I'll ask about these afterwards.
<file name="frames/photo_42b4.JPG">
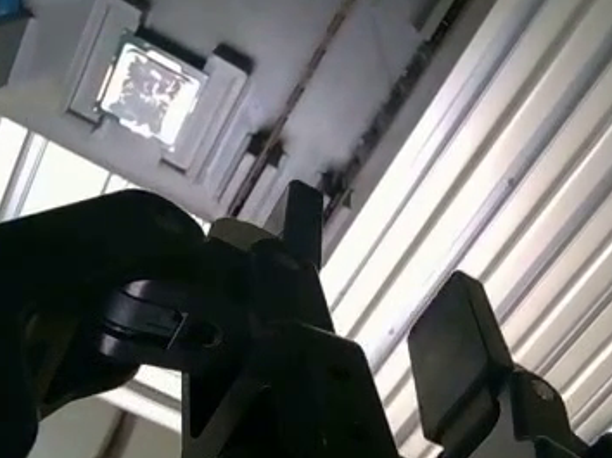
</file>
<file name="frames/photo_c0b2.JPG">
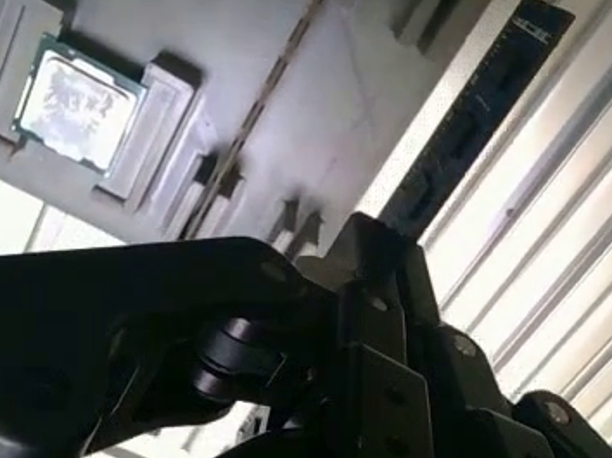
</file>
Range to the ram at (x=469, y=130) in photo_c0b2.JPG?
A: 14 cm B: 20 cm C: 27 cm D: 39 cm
A
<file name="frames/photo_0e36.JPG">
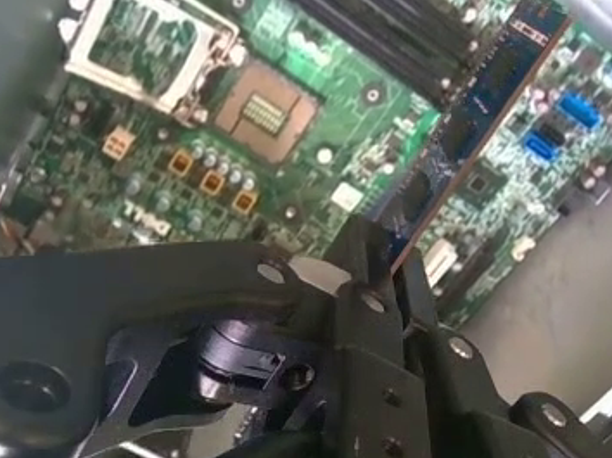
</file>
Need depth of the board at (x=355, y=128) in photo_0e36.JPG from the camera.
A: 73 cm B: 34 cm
B
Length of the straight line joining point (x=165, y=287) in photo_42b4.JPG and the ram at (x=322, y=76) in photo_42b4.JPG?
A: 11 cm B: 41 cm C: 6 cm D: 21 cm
D
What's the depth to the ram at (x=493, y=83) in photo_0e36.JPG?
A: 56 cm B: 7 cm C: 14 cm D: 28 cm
C
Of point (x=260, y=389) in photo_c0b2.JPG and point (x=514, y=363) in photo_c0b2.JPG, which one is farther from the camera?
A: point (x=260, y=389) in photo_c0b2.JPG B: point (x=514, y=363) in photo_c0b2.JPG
B
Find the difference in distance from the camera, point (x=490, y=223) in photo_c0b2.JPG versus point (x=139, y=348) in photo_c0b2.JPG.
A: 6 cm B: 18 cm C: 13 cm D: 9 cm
B
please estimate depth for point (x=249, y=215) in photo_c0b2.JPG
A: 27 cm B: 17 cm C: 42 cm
A
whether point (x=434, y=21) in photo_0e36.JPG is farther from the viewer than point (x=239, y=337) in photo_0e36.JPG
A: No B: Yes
B
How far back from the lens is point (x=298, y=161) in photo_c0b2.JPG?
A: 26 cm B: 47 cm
A
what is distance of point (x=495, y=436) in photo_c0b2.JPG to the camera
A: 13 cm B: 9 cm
B
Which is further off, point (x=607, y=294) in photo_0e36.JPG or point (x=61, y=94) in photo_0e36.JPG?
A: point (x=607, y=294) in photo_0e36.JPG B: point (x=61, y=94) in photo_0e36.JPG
B
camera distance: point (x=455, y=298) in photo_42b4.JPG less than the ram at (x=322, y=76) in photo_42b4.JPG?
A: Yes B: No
A
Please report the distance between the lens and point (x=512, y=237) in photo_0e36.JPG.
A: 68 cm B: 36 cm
B
